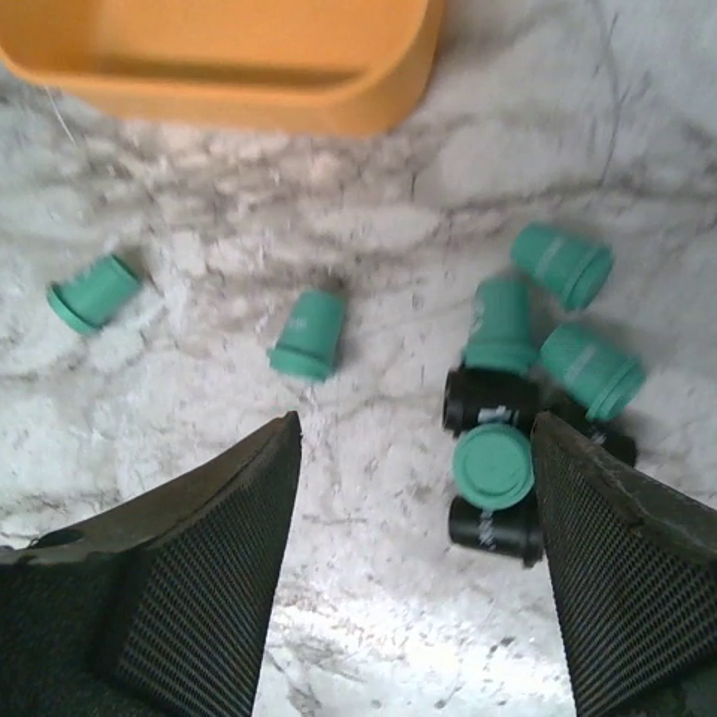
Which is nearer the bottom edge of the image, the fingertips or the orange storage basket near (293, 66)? the fingertips
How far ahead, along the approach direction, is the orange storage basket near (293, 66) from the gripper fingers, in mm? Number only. 264
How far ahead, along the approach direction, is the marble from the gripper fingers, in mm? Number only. 195
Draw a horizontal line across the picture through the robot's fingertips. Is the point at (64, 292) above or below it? above
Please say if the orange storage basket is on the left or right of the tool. left
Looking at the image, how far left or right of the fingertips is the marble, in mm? right: 136
